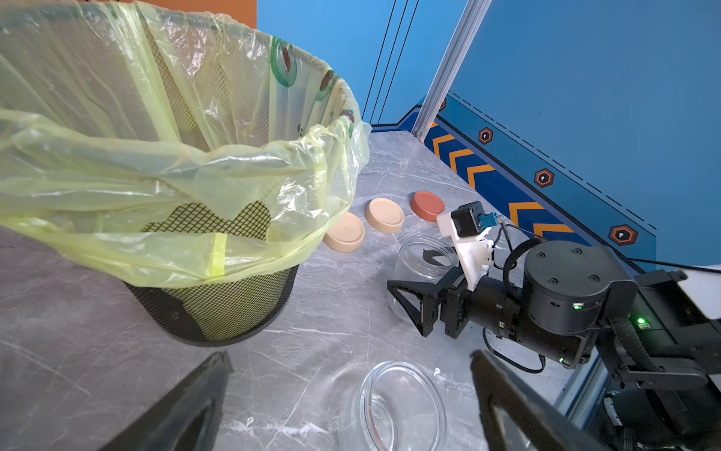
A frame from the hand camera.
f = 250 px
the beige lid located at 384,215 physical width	0.079 m
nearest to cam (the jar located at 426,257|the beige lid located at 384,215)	the jar
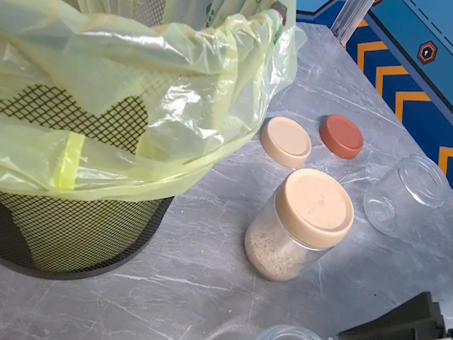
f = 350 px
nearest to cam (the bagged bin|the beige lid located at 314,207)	the bagged bin
